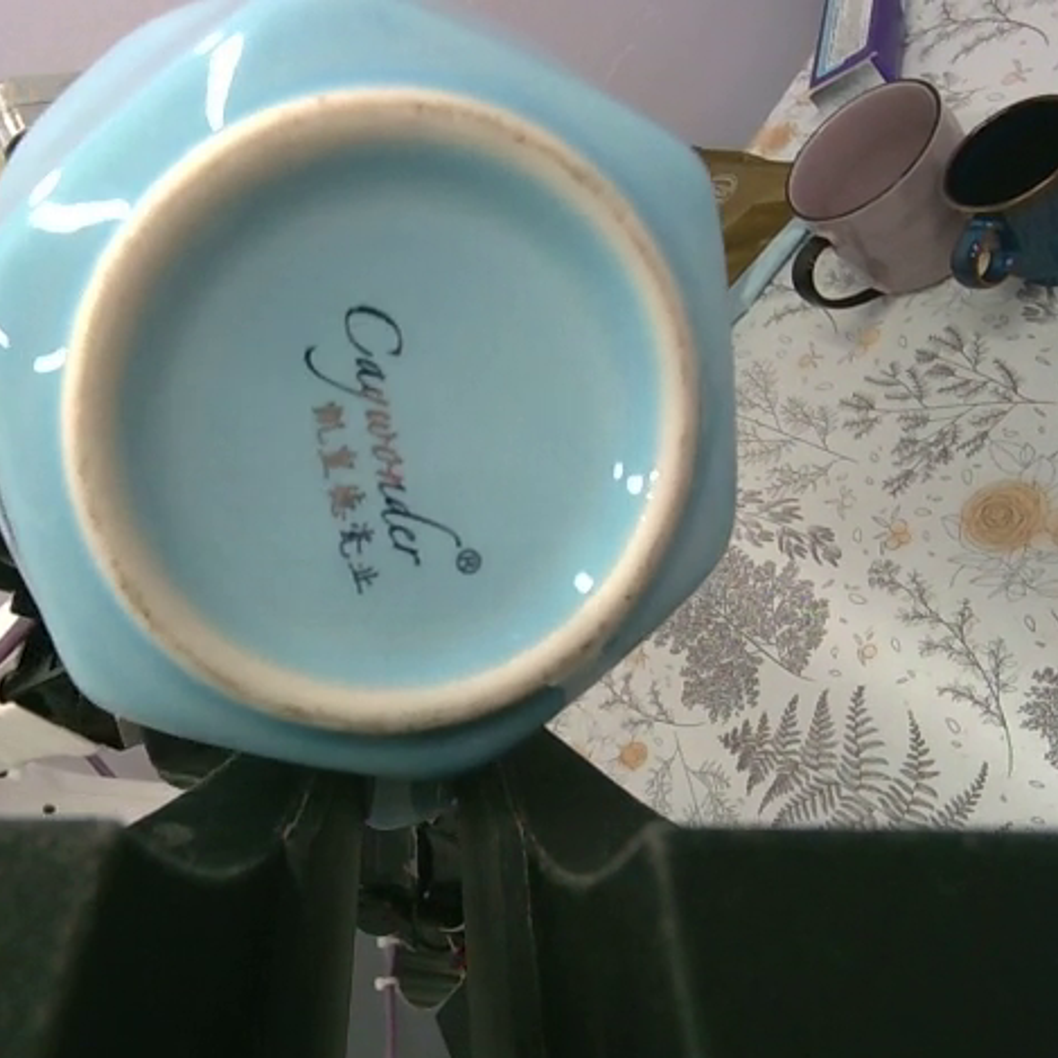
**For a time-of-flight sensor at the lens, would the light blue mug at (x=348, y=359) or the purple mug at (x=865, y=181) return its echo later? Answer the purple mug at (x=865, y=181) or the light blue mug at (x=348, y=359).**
the purple mug

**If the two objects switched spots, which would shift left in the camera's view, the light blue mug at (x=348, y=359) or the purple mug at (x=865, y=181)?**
the purple mug

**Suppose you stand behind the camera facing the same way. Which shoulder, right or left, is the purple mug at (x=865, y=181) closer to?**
right

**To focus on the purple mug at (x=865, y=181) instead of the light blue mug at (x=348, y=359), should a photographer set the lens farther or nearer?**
farther

